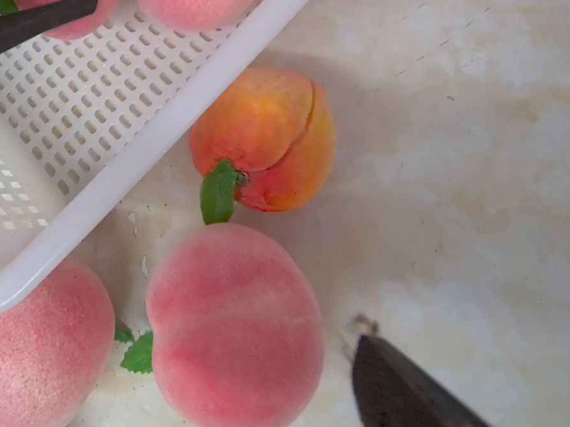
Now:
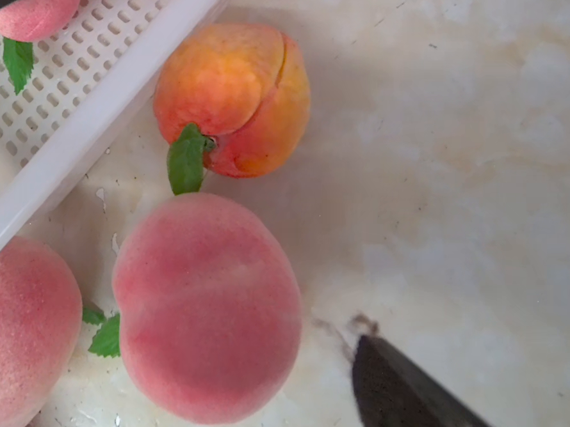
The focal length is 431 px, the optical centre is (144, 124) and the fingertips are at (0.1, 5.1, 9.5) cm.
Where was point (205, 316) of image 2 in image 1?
[238, 338]
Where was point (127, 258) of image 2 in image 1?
[164, 280]
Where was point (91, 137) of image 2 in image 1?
[143, 169]
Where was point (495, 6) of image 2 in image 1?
[510, 64]
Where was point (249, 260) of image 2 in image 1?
[278, 289]
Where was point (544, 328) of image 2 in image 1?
[553, 372]
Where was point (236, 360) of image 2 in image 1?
[265, 380]
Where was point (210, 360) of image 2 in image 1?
[241, 379]
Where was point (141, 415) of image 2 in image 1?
out of view
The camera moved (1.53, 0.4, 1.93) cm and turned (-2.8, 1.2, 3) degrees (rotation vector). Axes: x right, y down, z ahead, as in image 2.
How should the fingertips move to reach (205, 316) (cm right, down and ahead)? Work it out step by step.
Same point in image 1: (238, 338)
Lens distortion: small
Without the rotation = (238, 338) rotated by (2.8, -1.2, -3) degrees = (237, 307)
Disparity in x = 237 − 205 = 32 px
Pixels from centre = 237 − 144 = 93 px
Depth = (focal length × move right − pixels from centre × move ahead) / disparity = (431 × 1.53 − 93 × 1.93) / 32 = (659.43 − 179.49) / 32 = 479.94 / 32 = 15.0 cm
Right of the camera ≈ 2.1 cm
Down from the camera ≈ 6.3 cm
From the fingertips = (right, down, depth) − fingertips = (2.1, 6.3, 15.0) − (0.1, 5.1, 9.5) = (2.0, 1.2, 5.5) cm
Would the fingertips close on that exact spot? no
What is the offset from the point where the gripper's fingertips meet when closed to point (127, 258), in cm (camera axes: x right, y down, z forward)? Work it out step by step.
Same point in image 1: (164, 280)
Lens distortion: small
Without the rotation = (164, 280) rotated by (2.8, -1.2, -3) degrees = (162, 255)
Disparity in x = 162 − 127 = 35 px
Pixels from centre = 162 − 144 = 18 px
Depth = (focal length × move right − pixels from centre × move ahead) / disparity = (431 × 1.53 − 18 × 1.93) / 35 = (659.43 − 34.74) / 35 = 624.69 / 35 = 17.8 cm
Right of the camera ≈ -0.7 cm
Down from the camera ≈ 5.2 cm
From the fingertips = (right, down, depth) − fingertips = (-0.7, 5.2, 17.8) − (0.1, 5.1, 9.5) = (-0.8, 0.1, 8.3) cm
Would the fingertips close on that exact spot? no
